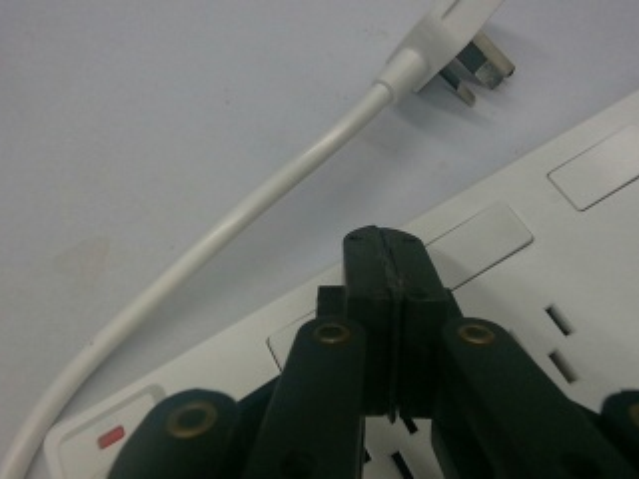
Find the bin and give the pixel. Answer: No bin in view, so I can't say.
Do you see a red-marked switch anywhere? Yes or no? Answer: yes
